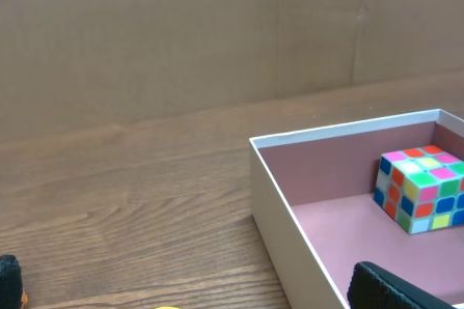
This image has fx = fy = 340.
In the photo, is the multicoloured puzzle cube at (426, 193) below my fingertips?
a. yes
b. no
b
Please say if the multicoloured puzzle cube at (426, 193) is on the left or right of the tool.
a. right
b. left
a
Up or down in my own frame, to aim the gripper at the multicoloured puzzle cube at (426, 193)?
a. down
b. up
a
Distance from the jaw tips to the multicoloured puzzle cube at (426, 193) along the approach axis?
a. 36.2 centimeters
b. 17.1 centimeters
b
